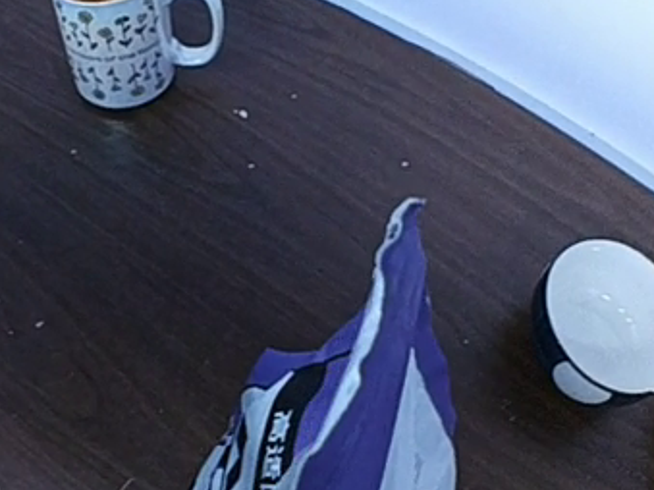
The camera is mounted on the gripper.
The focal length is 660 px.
**Question:** depth of the spot at column 8, row 263
A) 43.8 cm
B) 313.1 cm
C) 84.4 cm
D) 162.6 cm
**Answer:** A)

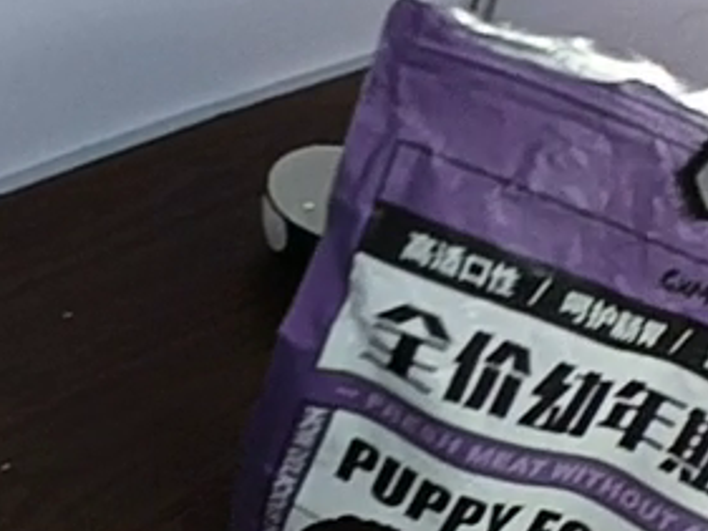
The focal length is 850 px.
**Question:** depth of the spot at column 558, row 111
A) 35.9 cm
B) 17.2 cm
C) 51.8 cm
D) 24.8 cm
**Answer:** D)

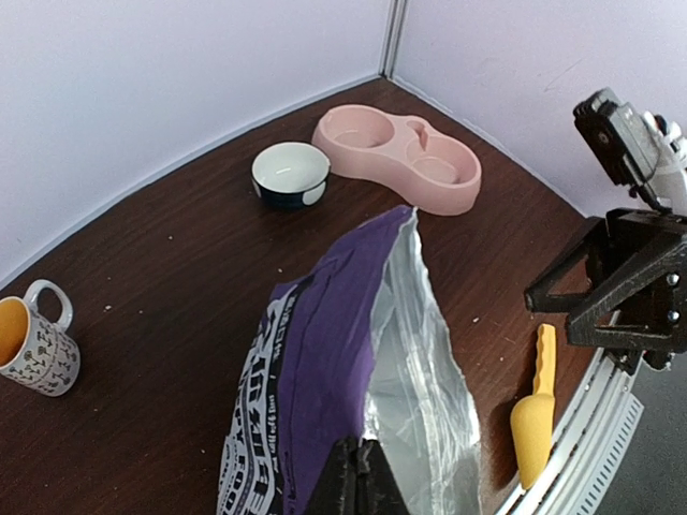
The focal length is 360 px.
**Question:** depth of the spot at column 607, row 237
A) 40.0 cm
B) 19.5 cm
C) 9.5 cm
D) 81.8 cm
**Answer:** B)

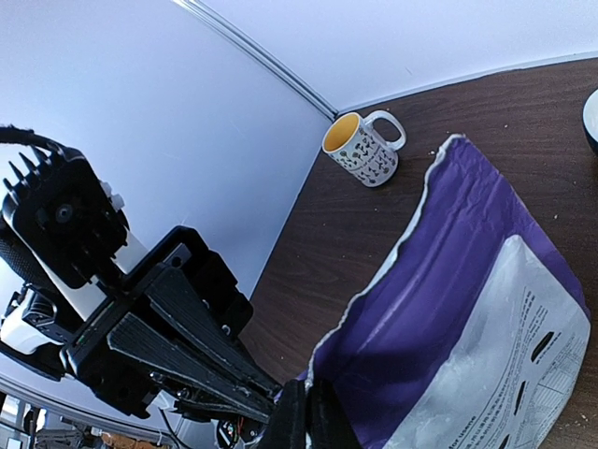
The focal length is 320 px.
**Question:** depth of the spot at column 111, row 381
A) 11.9 cm
B) 8.2 cm
**Answer:** A)

